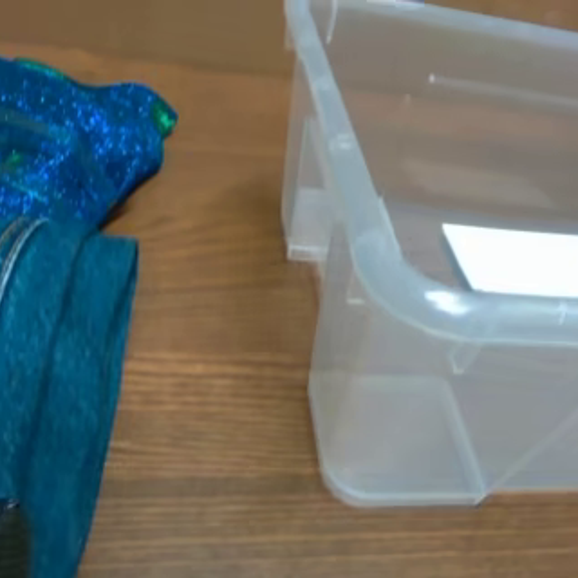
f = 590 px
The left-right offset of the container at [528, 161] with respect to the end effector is 0.159 m right.
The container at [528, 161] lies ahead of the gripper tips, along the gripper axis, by 0.373 m.
